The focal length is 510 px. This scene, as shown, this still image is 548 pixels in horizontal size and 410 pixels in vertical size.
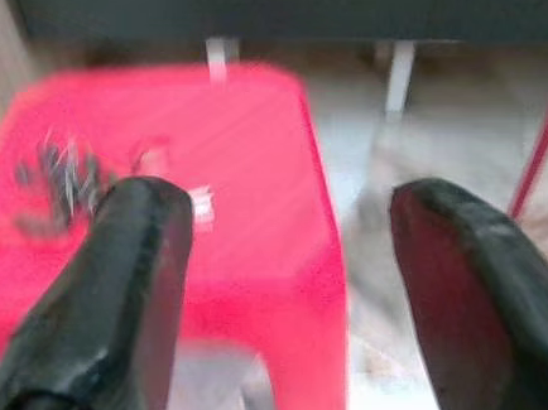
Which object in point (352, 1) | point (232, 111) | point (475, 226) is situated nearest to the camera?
point (475, 226)

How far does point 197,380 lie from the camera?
71.8cm

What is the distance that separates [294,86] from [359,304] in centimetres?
45.7

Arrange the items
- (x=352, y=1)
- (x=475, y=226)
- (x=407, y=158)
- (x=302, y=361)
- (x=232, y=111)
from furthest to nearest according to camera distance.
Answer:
(x=407, y=158), (x=352, y=1), (x=232, y=111), (x=302, y=361), (x=475, y=226)

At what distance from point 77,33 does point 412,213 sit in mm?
1033

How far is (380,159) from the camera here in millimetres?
1060

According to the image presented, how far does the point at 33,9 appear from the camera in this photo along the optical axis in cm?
95.4

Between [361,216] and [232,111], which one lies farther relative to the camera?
[361,216]

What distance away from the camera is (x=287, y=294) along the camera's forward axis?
1.020 feet

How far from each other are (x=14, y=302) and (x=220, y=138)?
0.610 feet

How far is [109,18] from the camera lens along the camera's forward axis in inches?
37.82

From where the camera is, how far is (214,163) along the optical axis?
37.5cm

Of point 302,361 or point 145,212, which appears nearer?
point 145,212

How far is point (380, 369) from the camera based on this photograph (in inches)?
28.73

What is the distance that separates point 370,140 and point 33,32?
706mm

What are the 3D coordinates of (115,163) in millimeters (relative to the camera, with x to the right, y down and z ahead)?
(-116, -30, 371)

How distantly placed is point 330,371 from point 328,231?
4.62 inches

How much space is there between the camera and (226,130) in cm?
40.5

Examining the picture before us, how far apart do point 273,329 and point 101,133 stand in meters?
0.20

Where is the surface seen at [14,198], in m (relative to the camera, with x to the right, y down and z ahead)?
(-0.176, -0.004, 0.343)

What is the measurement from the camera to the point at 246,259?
31.1cm

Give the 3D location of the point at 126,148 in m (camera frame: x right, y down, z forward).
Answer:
(-0.112, -0.043, 0.385)

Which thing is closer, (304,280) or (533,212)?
(304,280)
